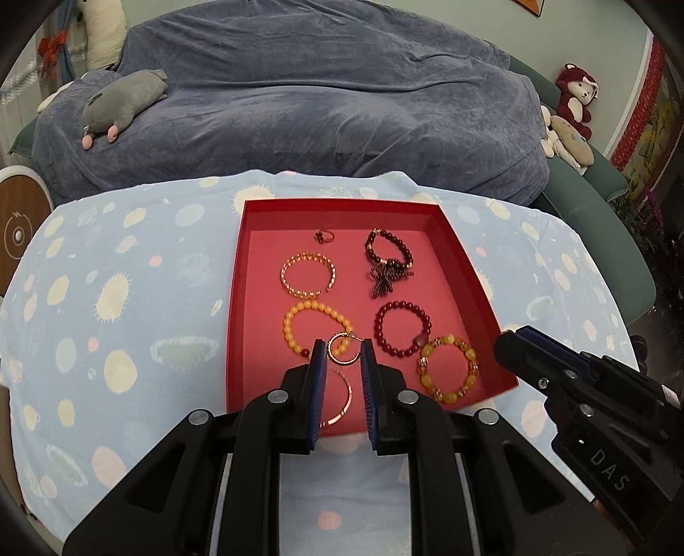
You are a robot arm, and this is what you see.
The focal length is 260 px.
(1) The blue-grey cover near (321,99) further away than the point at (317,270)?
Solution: Yes.
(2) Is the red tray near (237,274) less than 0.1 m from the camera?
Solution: No.
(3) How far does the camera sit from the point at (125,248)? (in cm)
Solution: ~26.6 cm.
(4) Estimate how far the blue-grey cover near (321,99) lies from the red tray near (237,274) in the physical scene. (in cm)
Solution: ~81.3 cm.
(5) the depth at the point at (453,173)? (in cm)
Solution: ~84.6 cm.
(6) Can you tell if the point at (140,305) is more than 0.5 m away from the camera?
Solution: No.
